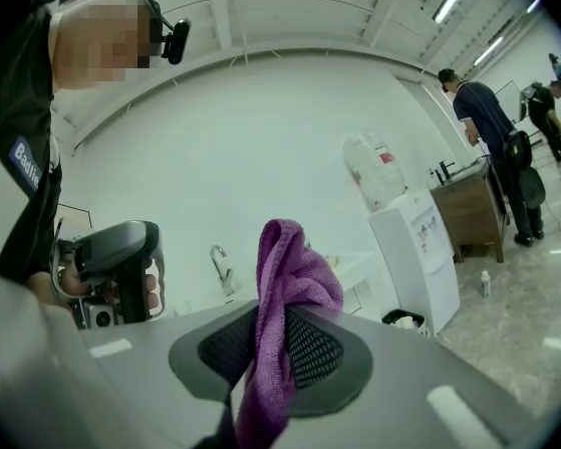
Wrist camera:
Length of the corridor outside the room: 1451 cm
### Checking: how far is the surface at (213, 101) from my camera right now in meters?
approx. 1.047 m

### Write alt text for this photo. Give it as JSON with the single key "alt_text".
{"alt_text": "Tilted wide-angle view of a gripper holding a purple cloth over a pale surface, with people, a water dispenser and a faucet in a white room behind"}

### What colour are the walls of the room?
White

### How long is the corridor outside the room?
1451 cm

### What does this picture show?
A gripper holds a purple cloth above a pale surface in a bright white room, with a person holding a handheld device on the left and other people standing in the background on the right.

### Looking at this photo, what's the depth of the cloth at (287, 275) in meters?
approx. 0.094 m

